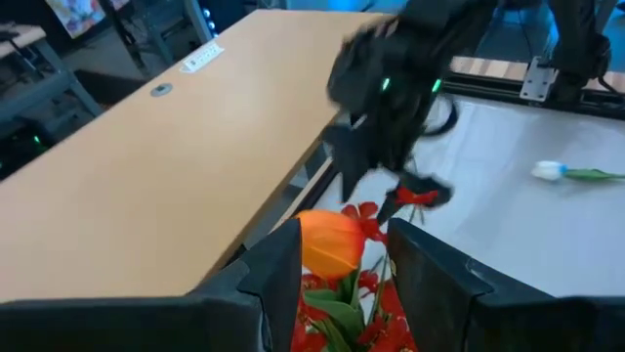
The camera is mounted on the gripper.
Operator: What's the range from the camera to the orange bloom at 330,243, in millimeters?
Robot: 157 mm
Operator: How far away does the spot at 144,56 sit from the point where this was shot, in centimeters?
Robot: 358.9 cm
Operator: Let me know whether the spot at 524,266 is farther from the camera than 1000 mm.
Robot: No
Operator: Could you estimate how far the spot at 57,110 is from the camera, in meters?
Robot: 2.641 m
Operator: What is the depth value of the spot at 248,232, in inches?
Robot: 24.3 in
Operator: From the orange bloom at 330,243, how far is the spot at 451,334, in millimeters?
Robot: 94 mm
